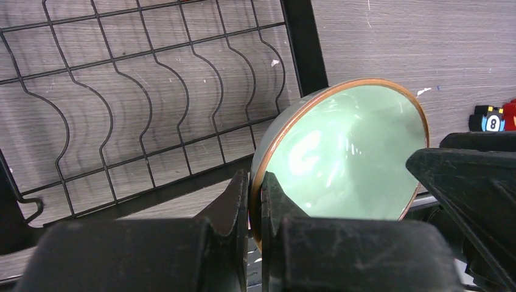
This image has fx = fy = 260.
State the lateral offset of the lime green bowl near (339, 143) with respect to the gripper tips.
a: 55 millimeters right
b: 55 millimeters left
a
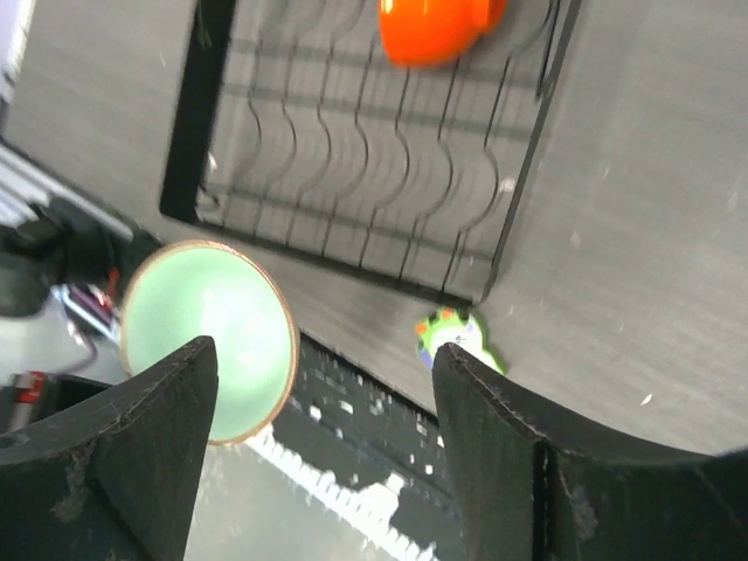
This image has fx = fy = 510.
State the lateral offset of the glossy orange bowl near (431, 28) with respect to the gripper tips.
a: 65 millimeters left
b: 65 millimeters right
b
